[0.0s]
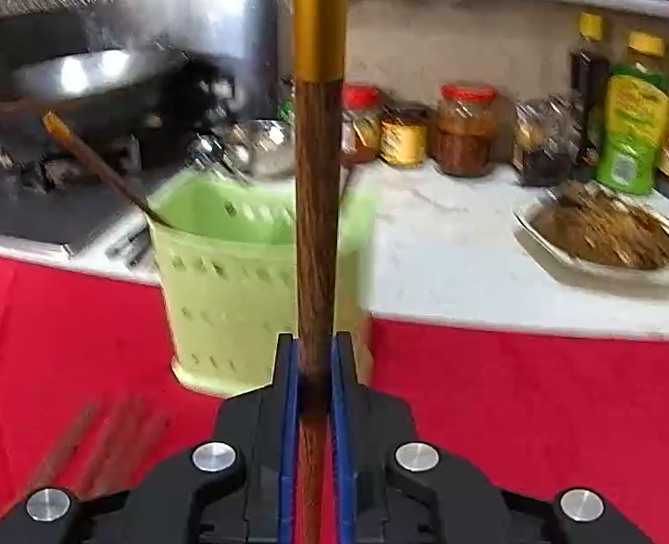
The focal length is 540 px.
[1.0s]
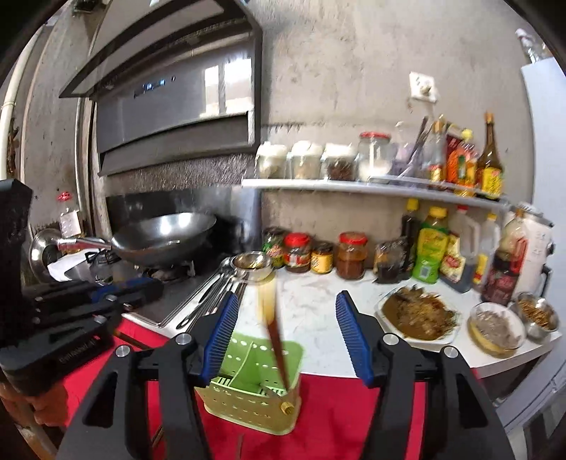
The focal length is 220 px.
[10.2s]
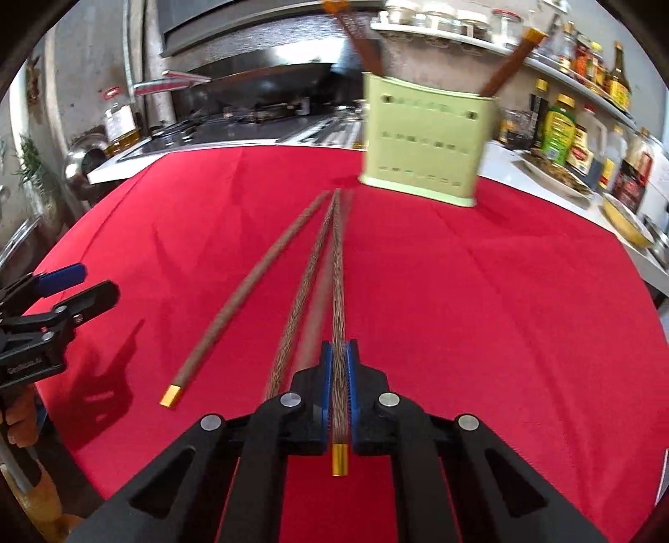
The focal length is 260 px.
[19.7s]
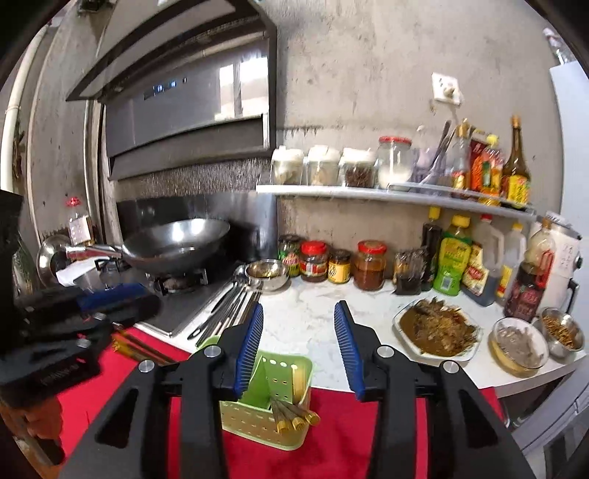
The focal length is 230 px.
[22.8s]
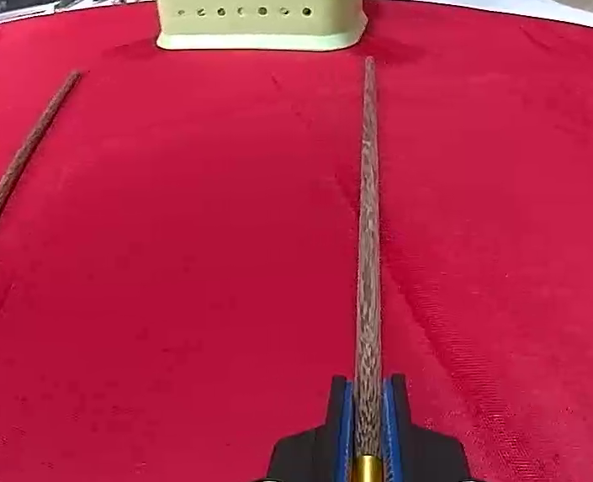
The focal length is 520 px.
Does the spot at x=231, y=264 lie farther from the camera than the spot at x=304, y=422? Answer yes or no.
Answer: Yes
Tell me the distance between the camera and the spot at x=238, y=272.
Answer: I'd estimate 17.4 cm.
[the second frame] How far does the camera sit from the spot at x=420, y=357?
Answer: About 6.6 cm.
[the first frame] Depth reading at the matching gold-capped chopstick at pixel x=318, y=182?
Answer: Maybe 8.1 cm.
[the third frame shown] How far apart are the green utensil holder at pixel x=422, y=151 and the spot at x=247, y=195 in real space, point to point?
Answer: ~20.5 cm
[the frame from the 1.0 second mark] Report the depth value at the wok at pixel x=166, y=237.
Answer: Roughly 71.9 cm from the viewpoint.
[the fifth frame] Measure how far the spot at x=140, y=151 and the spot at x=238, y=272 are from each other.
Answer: It comes to 9.8 cm.
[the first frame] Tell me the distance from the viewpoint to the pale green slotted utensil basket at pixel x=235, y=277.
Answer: The pale green slotted utensil basket at pixel x=235, y=277 sits about 32.4 cm away.
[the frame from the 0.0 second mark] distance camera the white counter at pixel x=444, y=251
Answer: 57.8 cm.
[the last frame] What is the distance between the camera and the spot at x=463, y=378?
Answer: Maybe 13.7 cm.
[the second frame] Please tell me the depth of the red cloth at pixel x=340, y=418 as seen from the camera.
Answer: Estimated at 23.9 cm.
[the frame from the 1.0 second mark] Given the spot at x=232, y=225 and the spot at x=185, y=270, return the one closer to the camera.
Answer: The spot at x=185, y=270 is nearer the lens.
